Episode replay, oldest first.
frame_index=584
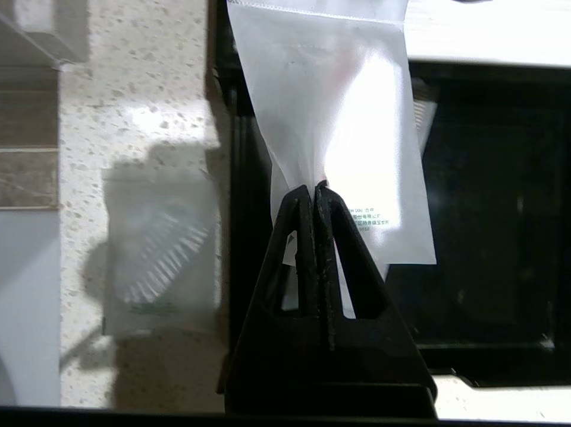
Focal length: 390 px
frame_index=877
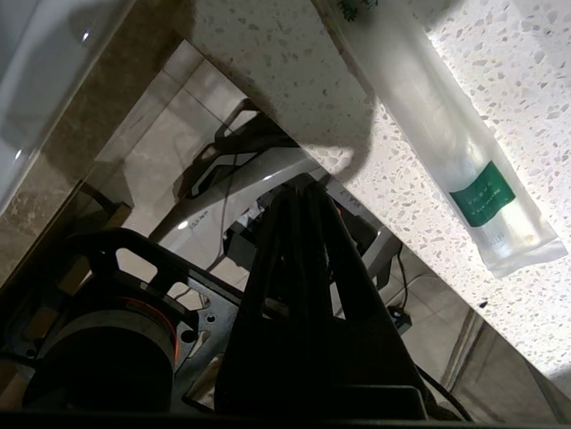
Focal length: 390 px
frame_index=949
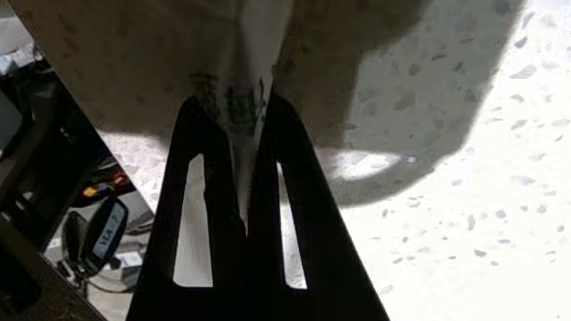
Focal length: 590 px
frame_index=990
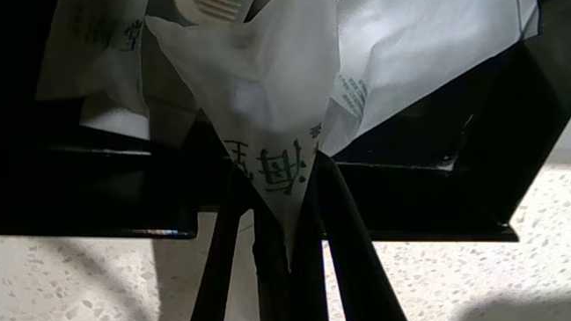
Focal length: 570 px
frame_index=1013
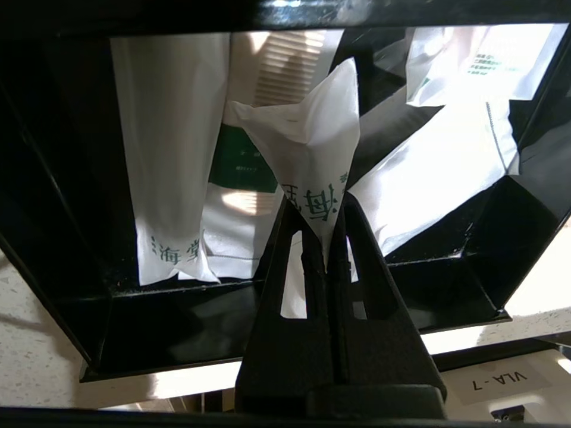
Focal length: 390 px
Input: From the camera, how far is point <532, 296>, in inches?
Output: 11.1 in
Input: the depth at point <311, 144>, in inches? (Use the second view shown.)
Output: 8.4 in
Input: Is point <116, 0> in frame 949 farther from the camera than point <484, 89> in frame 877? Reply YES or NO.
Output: NO
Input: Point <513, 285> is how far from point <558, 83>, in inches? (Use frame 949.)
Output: 2.8 in
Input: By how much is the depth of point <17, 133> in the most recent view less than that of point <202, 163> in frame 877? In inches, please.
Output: 41.0 in
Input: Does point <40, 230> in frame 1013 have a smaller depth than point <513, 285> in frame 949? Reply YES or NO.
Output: YES
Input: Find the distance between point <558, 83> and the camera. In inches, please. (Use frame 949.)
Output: 5.2 in
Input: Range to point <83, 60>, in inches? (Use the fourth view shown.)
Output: 7.1 in
